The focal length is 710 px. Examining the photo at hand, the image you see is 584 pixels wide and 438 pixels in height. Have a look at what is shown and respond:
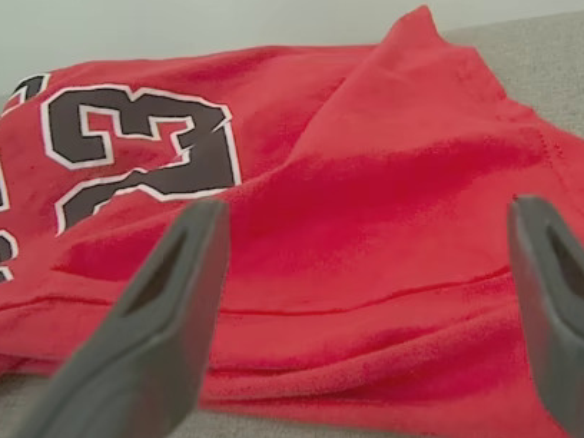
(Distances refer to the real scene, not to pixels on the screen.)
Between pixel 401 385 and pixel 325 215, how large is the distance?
0.248 feet

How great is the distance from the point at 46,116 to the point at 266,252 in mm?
124

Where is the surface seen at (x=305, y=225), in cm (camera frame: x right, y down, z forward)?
(0.5, 0.2, 24.6)

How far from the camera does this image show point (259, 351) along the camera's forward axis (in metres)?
0.206

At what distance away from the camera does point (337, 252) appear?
24.1cm

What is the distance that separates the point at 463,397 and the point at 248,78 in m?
0.214

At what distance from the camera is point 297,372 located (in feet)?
0.651

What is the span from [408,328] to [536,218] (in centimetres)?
10.0

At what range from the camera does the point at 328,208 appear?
24.6cm

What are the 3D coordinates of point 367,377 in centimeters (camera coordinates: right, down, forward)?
(2.1, 4.3, 19.0)

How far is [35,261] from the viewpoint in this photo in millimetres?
260

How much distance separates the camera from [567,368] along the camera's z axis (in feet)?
0.265

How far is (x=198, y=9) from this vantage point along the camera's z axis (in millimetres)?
625

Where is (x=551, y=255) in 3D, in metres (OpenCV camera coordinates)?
(0.036, 0.005, 0.093)

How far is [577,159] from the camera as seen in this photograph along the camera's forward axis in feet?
0.808

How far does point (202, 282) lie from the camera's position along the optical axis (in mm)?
99
